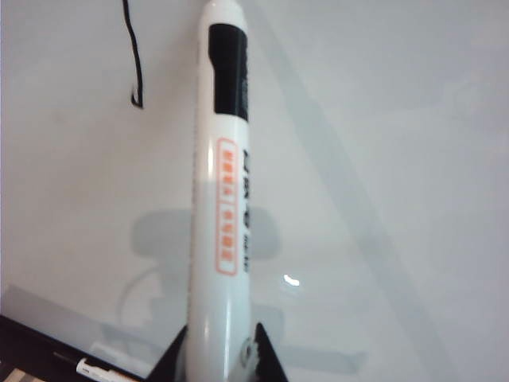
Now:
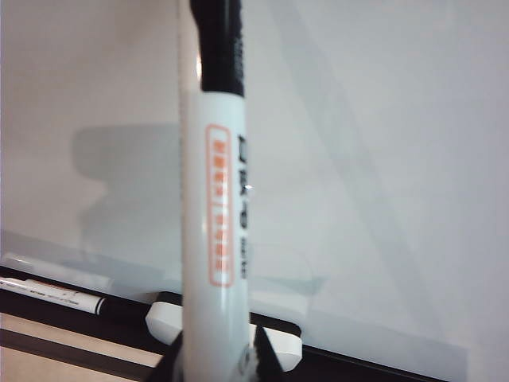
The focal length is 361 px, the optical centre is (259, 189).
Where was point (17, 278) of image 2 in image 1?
[101, 368]
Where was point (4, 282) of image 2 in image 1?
[90, 371]
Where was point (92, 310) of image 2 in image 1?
out of view
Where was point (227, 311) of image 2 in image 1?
moved
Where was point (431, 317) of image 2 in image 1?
out of view
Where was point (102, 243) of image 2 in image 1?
hidden
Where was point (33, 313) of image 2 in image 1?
out of view
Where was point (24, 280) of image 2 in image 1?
[107, 371]
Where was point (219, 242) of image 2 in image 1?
moved
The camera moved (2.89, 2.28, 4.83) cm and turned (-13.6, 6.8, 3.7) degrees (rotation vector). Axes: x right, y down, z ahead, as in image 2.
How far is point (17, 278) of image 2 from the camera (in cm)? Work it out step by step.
Match in image 1: (101, 368)
Lens distortion: small
Without the rotation = (101, 368) rotated by (13.6, -6.8, -3.7) degrees = (73, 288)
Shift in x = 73 - 17 = 56 px
Pixels from centre = 73 - 259 = -186 px
Depth = (focal length · move right - pixels from centre · move ahead) / shift = (361 · 2.89 - (-186) · 4.83) / 56 = (1043.29 - (-898.38)) / 56 = 1941.67 / 56 = 34.7 cm
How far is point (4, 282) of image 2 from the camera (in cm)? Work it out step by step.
Match in image 1: (90, 371)
Lens distortion: small
Without the rotation = (90, 371) rotated by (13.6, -6.8, -3.7) degrees = (62, 292)
Shift in x = 62 - 4 = 58 px
Pixels from centre = 62 - 259 = -197 px
Depth = (focal length · move right - pixels from centre · move ahead) / shift = (361 · 2.89 - (-197) · 4.83) / 58 = (1043.29 - (-951.51)) / 58 = 1994.8 / 58 = 34.4 cm
